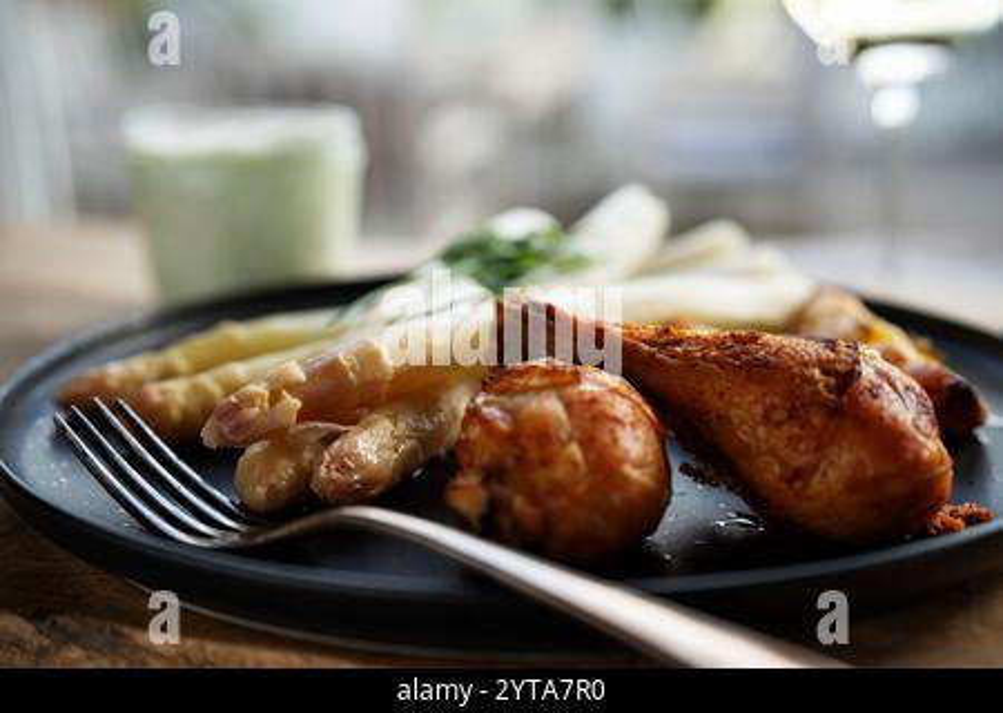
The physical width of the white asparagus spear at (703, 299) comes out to 15 millimetres.
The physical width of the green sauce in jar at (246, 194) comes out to 78 millimetres.
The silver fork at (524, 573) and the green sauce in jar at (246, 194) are 325 millimetres apart.
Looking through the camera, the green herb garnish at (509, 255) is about 580 millimetres away.
